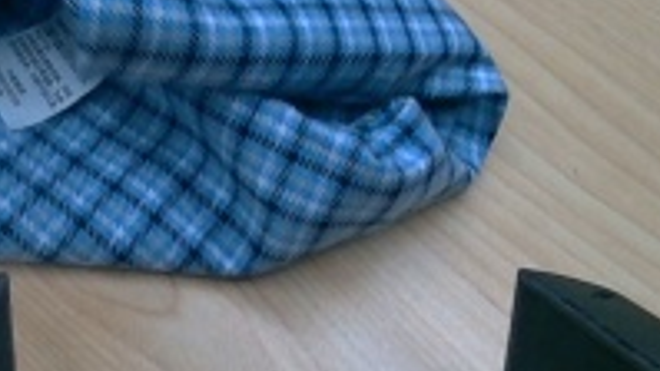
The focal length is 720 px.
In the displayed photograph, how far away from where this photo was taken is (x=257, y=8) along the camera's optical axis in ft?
0.449

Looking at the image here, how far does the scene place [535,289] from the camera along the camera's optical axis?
96 mm

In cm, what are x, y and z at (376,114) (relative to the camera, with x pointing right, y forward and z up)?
(0.9, 16.0, 1.5)

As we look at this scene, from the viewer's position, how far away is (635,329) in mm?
85

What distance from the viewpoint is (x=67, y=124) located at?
0.157m

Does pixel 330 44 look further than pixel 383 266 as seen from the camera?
No

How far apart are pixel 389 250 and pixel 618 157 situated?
0.073 meters

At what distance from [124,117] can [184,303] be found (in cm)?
4.5

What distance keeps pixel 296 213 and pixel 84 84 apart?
0.058m

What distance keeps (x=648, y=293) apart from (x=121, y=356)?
0.122 metres

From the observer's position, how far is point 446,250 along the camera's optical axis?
0.569 feet

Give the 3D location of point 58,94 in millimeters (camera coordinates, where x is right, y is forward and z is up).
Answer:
(-61, 157, 21)

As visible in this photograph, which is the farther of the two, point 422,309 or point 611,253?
point 611,253

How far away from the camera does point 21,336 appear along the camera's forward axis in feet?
0.441

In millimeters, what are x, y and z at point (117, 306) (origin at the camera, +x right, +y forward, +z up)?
(-44, 144, -25)

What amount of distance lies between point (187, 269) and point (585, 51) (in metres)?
0.138

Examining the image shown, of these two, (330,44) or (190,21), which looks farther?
(330,44)

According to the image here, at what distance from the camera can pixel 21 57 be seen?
160 millimetres

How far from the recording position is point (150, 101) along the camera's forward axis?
161 millimetres

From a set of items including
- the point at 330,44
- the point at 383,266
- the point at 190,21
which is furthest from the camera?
the point at 383,266

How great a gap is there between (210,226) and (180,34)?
0.045 m

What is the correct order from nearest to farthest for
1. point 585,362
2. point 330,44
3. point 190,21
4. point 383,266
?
1. point 585,362
2. point 190,21
3. point 330,44
4. point 383,266

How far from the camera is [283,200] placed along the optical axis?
0.472 ft
